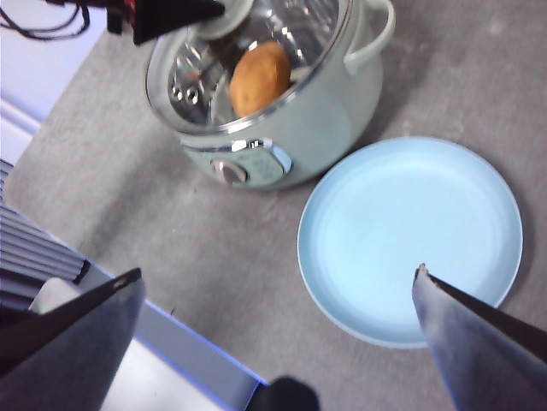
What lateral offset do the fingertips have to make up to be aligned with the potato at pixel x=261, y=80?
2.0 centimeters to the left or so.
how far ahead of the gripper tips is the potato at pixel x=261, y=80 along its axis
I'd say 31.6 centimeters.
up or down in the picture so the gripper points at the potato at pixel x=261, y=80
Shift up.
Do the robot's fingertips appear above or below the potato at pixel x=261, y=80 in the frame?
In the frame, the robot's fingertips are below the potato at pixel x=261, y=80.
